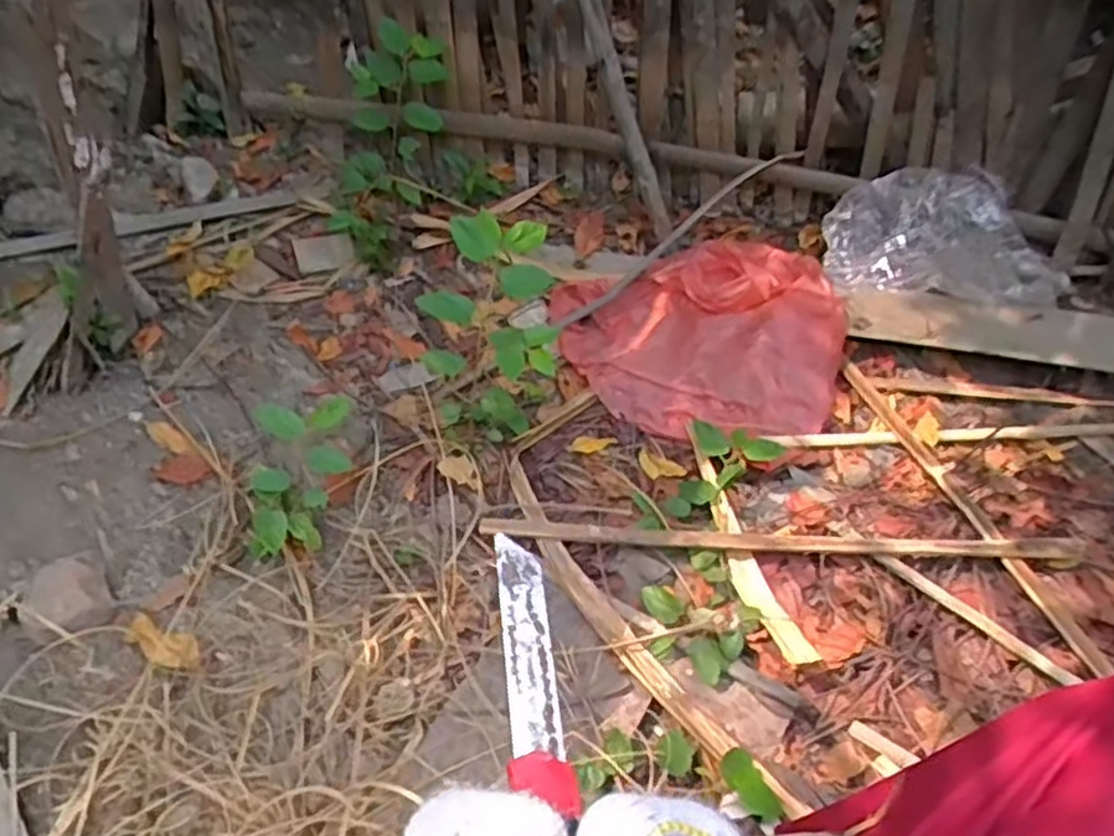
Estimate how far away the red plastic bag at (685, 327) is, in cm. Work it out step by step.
Edges: (558, 337), (847, 335)
Actual size: about 39.3 cm
Size in pixels = sqrt((847 - 558)^2 + (337 - 335)^2) = 289 px
Focal length: about 830 px
Distance = focal length * actual size / size in pixels = 830 * 39.3 / 289 = 112.9 cm
